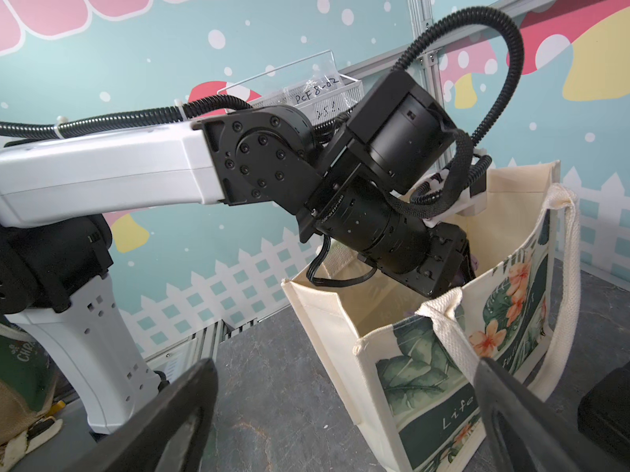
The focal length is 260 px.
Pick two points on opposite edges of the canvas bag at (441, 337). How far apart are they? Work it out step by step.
Real span ≈ 28.6 cm
Edges: (338, 393), (578, 264)
Span in pixels = √((578 - 338)² + (393 - 264)²) = 272 px
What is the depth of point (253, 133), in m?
0.17
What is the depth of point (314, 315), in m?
0.27
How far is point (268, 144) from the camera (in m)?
0.17
